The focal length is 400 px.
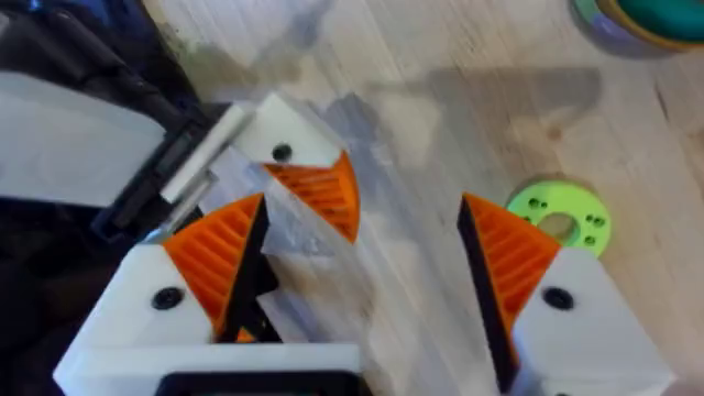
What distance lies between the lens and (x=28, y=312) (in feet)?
3.070

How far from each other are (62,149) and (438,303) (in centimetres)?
35.9

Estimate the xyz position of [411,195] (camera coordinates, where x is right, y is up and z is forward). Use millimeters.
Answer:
(55, -3, 402)

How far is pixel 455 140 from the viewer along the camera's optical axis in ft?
1.243

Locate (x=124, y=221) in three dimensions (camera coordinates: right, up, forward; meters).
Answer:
(-0.133, -0.017, 0.230)

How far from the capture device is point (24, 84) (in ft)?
0.523

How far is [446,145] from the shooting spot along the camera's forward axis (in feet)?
1.253

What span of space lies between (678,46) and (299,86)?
29.2 centimetres

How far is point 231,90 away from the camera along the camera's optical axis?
16.07 inches

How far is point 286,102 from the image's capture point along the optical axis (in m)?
0.219

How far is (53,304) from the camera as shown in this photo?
1.030 meters

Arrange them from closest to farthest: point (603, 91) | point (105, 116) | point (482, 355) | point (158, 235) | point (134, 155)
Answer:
point (105, 116) → point (134, 155) → point (158, 235) → point (603, 91) → point (482, 355)

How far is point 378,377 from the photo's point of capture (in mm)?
471

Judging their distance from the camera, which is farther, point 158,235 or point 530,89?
point 530,89

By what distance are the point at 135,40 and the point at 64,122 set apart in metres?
0.275

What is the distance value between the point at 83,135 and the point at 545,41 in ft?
1.121

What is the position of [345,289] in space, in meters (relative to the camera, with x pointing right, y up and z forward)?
(-0.012, -0.109, 0.447)

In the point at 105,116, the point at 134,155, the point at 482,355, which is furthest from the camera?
the point at 482,355

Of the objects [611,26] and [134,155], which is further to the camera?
[611,26]

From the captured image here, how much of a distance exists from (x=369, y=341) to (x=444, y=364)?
0.088 m

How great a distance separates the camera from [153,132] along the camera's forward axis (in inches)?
8.31

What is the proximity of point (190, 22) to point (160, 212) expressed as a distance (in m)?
0.239

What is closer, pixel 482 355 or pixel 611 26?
pixel 611 26
